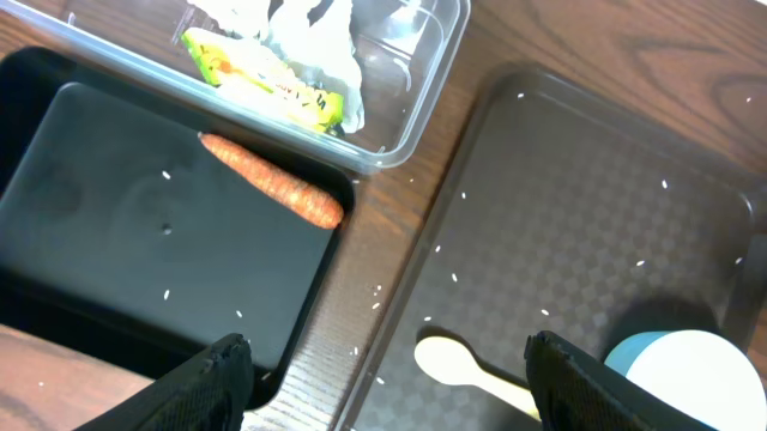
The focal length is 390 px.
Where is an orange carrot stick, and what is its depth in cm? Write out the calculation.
Location: (309, 202)
Edges: (201, 140), (340, 220)
Apparent size = √((340 − 201)² + (220 − 140)²) = 160 px
Real size ≈ 13.0 cm
Depth = focal length × real size ÷ apparent size = 390 × 13.0 ÷ 160 = 31.7 cm
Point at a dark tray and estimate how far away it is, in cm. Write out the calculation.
Location: (118, 234)
Edges: (91, 355), (187, 107)
Apparent size = √((187 − 91)² + (355 − 107)²) = 266 px
Real size ≈ 20.0 cm
Depth = focal length × real size ÷ apparent size = 390 × 20.0 ÷ 266 = 29.3 cm
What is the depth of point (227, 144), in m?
0.31
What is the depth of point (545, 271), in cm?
33.8
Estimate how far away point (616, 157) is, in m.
0.35
